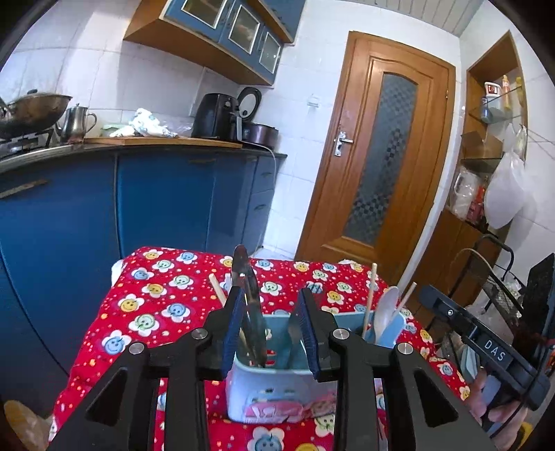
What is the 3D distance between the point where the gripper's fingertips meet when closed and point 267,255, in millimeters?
1574

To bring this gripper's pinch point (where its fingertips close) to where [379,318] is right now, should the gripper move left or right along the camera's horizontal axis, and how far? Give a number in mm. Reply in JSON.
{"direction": "right", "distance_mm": 115}

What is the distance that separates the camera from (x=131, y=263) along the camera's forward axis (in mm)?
335

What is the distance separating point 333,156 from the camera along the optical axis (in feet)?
4.457

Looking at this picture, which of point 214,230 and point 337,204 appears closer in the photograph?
point 214,230

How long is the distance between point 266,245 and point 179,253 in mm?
1382

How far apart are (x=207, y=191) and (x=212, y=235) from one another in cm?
25.0

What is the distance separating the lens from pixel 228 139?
3.638ft

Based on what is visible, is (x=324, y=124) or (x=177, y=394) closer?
(x=177, y=394)

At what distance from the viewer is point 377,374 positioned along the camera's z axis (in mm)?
62

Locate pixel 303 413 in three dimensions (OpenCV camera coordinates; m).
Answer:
(0.031, 0.175, 0.159)

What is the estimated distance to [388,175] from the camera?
1.268 metres

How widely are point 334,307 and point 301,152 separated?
1318 mm

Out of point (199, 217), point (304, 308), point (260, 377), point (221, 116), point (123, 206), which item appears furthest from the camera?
point (221, 116)

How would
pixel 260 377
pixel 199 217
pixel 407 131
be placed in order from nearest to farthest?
pixel 260 377
pixel 199 217
pixel 407 131

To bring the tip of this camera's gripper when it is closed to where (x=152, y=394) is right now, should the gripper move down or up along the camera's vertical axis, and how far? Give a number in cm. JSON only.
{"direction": "down", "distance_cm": 2.2}

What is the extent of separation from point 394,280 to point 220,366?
1709mm

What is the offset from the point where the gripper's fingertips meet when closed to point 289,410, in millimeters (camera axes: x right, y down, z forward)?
(15, 123, 17)

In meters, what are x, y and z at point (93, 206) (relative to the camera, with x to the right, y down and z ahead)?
(-0.460, -0.079, 0.404)

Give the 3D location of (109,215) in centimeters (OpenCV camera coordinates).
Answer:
(-44.9, -6.1, 46.1)

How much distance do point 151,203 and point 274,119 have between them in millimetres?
1206

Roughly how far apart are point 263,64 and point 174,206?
1.160m

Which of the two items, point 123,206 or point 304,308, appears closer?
point 304,308

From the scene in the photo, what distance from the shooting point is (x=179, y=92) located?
96.6cm

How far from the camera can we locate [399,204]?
1.297m

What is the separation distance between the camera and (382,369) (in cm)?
6.1

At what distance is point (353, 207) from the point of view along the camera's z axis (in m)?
1.426
